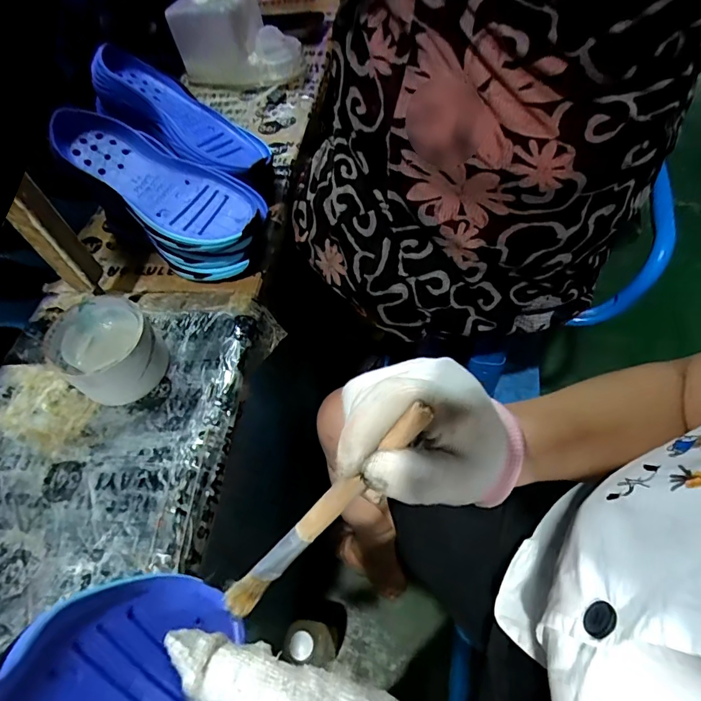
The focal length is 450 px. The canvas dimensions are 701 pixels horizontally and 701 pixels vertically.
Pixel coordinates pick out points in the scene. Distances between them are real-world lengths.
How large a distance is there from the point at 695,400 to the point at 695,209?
115.0 cm

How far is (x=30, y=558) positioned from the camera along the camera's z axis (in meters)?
0.324

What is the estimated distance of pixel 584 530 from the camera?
0.253 meters

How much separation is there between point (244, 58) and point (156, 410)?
493mm

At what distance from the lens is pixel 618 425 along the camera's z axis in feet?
0.959

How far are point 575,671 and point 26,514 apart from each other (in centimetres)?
37.9

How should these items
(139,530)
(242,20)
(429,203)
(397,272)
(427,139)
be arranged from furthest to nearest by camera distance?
(242,20)
(397,272)
(429,203)
(427,139)
(139,530)

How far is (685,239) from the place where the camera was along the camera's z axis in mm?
1177

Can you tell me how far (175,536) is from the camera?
322 mm

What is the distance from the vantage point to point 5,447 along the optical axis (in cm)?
37.3

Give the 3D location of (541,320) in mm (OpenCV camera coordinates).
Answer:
(236, -37, 552)

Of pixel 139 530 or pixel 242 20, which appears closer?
pixel 139 530

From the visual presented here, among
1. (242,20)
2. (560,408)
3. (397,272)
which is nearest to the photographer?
(560,408)

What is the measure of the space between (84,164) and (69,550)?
32.8 centimetres

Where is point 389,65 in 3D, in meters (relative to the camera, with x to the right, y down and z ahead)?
(0.034, -0.248, 0.387)

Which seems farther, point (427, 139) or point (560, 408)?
point (427, 139)

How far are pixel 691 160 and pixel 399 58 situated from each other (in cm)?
108.3

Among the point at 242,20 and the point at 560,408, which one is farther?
the point at 242,20

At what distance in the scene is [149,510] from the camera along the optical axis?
13.04 inches

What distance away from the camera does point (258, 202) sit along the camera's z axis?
434 mm

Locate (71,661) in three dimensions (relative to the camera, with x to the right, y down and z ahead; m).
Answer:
(-0.105, 0.117, 0.168)

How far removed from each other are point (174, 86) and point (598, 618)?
0.570 m

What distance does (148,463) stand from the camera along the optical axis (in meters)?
0.351
